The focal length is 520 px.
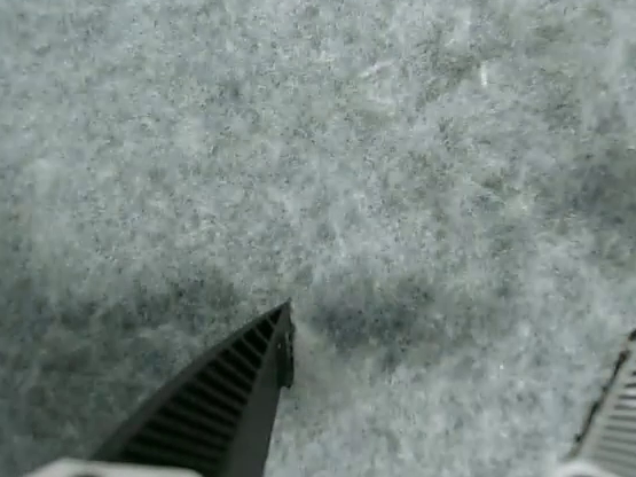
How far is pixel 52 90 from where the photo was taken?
0.518 ft

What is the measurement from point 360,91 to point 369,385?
88 mm

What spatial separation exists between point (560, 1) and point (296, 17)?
0.286 feet

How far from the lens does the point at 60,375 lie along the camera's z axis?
0.452ft

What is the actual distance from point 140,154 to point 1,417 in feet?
0.26

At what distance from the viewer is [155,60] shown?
0.16 meters

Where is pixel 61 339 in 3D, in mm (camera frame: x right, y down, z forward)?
(-69, 27, 140)

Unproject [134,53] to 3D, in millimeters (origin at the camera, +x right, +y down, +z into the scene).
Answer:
(-57, -57, 162)

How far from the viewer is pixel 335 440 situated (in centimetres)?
13.6

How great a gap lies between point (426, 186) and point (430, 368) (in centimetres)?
5.3

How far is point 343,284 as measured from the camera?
0.478ft

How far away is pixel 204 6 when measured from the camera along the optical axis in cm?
16.6

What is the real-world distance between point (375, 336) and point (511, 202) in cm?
5.7

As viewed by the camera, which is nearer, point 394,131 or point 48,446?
point 48,446

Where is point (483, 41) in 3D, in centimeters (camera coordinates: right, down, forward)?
(5.3, -6.3, 16.5)

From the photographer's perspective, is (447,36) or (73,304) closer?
(73,304)

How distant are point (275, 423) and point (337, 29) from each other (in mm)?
120

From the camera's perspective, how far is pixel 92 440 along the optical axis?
5.30 inches

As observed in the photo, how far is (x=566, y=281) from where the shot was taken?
147 mm

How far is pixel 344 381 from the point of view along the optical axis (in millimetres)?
139
